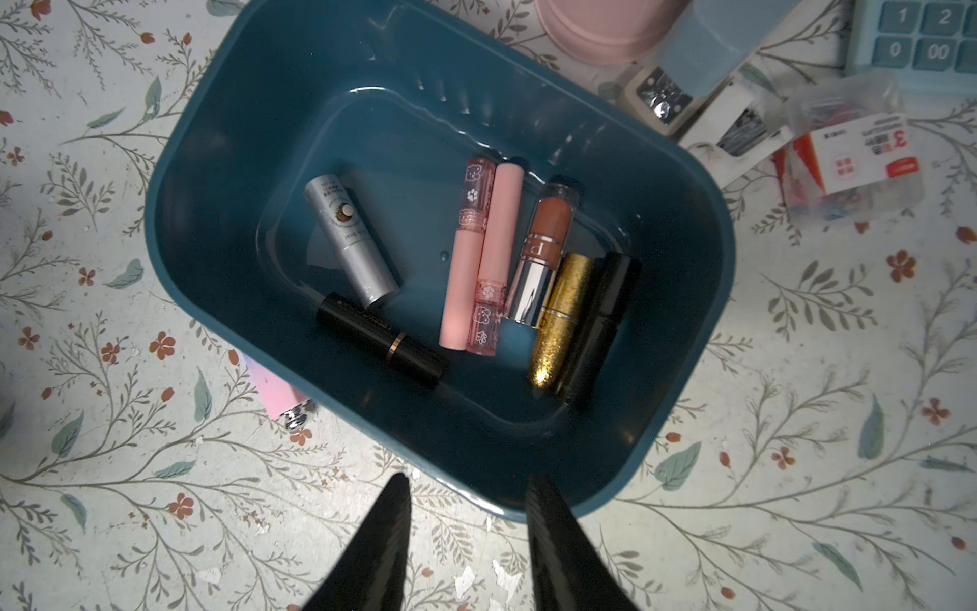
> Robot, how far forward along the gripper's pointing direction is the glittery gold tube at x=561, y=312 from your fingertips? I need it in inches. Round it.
4 inches
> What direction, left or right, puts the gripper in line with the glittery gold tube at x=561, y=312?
right
